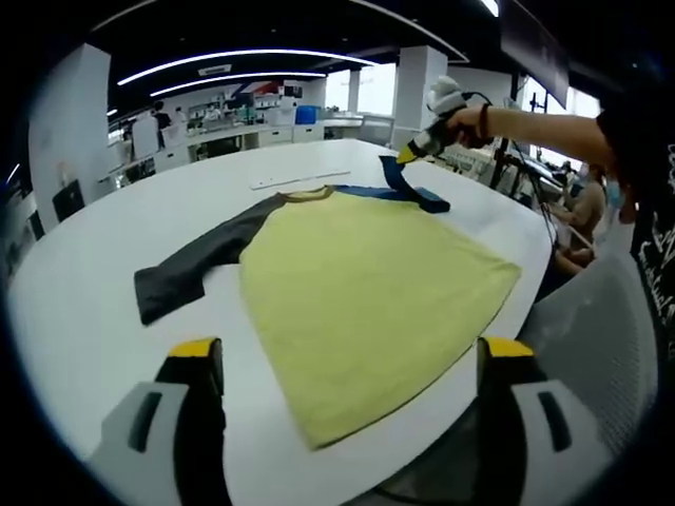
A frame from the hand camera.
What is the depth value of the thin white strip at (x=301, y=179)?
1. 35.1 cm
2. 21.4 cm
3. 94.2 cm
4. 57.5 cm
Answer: 4.
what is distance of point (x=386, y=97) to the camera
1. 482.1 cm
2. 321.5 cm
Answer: 1.
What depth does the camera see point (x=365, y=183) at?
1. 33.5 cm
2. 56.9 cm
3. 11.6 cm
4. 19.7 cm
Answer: 2.
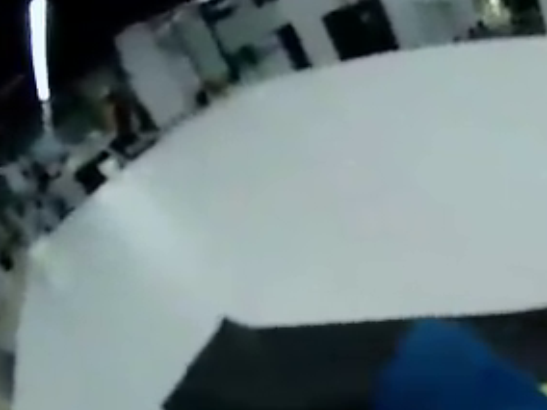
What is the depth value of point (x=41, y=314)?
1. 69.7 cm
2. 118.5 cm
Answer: 1.
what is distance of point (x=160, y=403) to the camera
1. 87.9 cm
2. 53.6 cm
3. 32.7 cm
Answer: 3.
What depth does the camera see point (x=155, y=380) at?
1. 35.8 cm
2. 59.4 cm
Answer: 1.
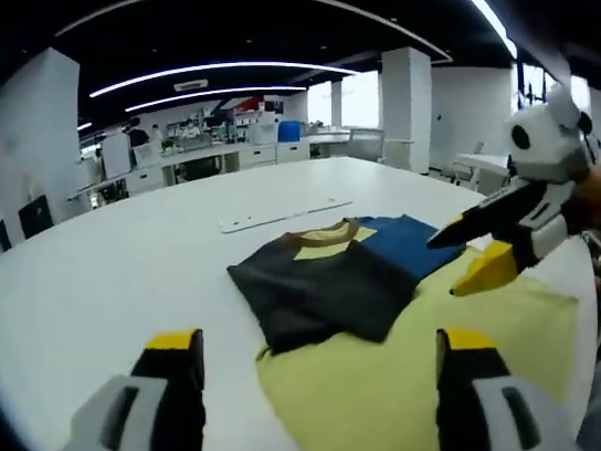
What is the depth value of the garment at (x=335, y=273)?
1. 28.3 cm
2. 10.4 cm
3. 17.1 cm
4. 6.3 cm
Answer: 1.
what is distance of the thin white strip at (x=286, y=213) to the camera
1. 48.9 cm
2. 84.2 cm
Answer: 1.
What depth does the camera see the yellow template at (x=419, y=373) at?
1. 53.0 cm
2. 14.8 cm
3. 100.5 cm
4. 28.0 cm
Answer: 2.
